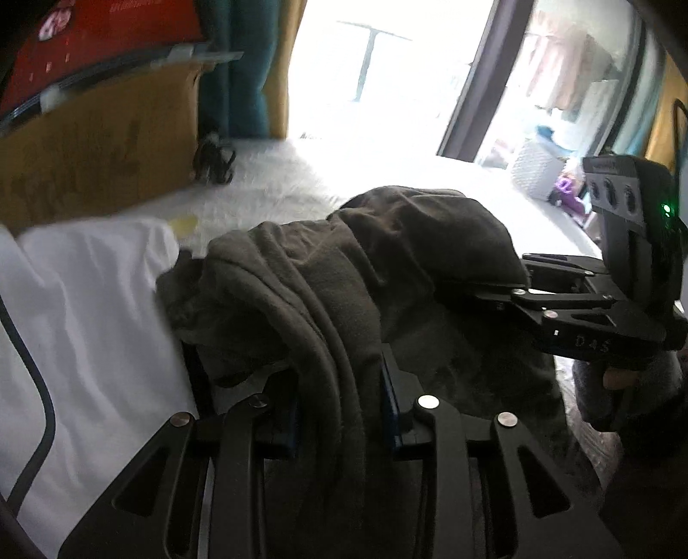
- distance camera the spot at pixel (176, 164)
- About 0.194 m from the camera.
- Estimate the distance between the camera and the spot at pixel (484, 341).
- The depth is 0.134 m.
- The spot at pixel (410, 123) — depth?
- It's about 1.730 m away.
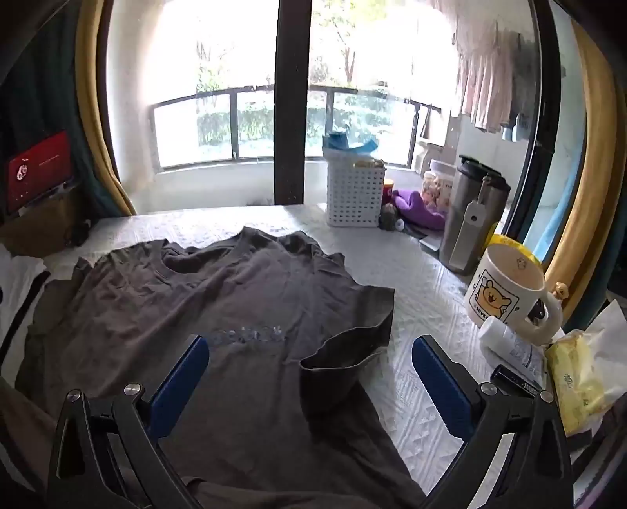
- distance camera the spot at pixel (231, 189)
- About 1.764 m from the camera.
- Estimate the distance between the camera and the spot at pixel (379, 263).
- The depth is 0.345 m.
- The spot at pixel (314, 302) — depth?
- It's about 0.262 m away.
